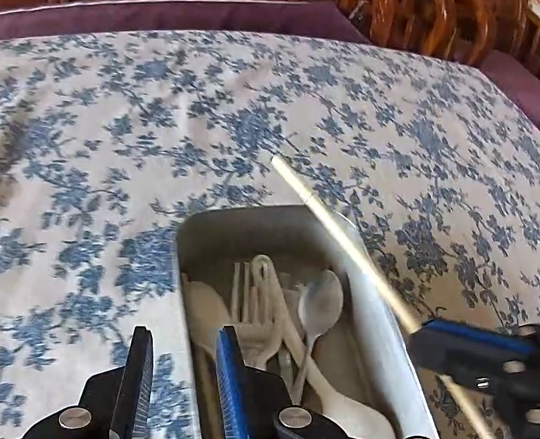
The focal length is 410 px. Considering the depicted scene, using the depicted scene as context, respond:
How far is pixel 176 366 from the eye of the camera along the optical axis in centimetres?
23.9

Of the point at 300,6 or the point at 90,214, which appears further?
the point at 300,6

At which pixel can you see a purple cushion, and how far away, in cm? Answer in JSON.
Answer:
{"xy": [119, 11], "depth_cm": 95.9}

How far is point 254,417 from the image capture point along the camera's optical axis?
0.287ft

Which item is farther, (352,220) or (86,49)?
(86,49)

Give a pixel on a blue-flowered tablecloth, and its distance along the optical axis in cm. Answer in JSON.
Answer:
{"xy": [65, 156], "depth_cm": 35.2}

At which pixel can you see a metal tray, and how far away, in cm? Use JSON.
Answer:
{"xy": [384, 324], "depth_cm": 23.7}

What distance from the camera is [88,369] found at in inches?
8.81

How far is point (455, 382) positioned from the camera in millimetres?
144

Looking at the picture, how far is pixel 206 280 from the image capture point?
0.929 ft

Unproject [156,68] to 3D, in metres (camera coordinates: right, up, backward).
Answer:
(-0.142, 0.201, -0.501)

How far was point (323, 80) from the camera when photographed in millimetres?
548

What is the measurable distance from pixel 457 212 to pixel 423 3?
692 millimetres

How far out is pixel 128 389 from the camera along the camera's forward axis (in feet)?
0.291

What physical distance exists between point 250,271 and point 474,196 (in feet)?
0.982

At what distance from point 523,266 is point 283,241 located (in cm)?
26.9

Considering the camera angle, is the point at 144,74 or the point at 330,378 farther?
the point at 144,74

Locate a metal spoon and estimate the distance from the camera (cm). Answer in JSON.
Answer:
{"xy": [324, 298], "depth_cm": 27.3}

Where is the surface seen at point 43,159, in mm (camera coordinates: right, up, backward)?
(-211, 60, -345)

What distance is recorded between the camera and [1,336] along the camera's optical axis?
222mm

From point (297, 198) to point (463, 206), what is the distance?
191 mm

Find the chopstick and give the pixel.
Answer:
(347, 244)
